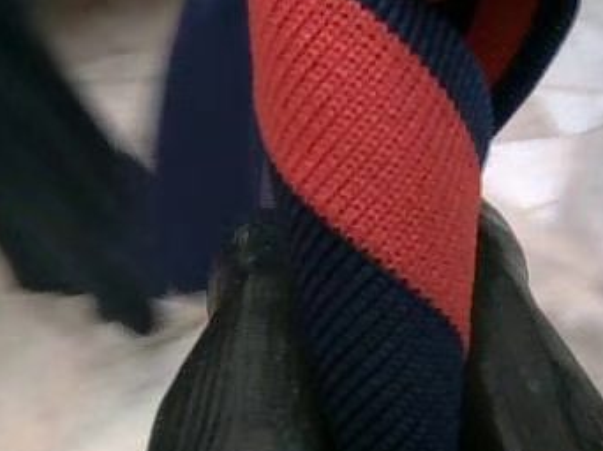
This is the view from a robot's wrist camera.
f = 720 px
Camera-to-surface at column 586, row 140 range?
About 101.4 cm from the camera.
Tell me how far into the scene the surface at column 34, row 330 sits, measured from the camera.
About 90.8 cm from the camera.
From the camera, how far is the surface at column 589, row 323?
The surface at column 589, row 323 sits about 86.0 cm away.
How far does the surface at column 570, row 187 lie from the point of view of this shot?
96.8 cm.
